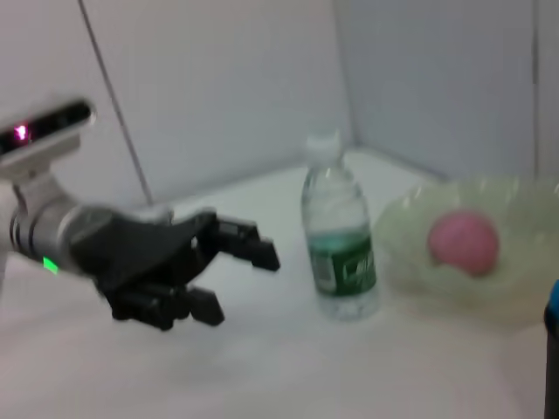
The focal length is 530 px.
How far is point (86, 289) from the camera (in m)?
0.652
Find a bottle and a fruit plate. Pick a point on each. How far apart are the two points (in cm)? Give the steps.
Bottle: pixel (336, 224), depth: about 46.0 cm
Fruit plate: pixel (521, 207), depth: about 58.2 cm
Difference in the image plane: about 21.3 cm
Depth difference = 58.2 - 46.0 = 12.2 cm
Distance = sqrt(difference in the image plane^2 + depth difference^2) = sqrt(21.3^2 + 12.2^2) = 24.5 cm
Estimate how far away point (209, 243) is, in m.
0.407
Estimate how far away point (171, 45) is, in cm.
82.0
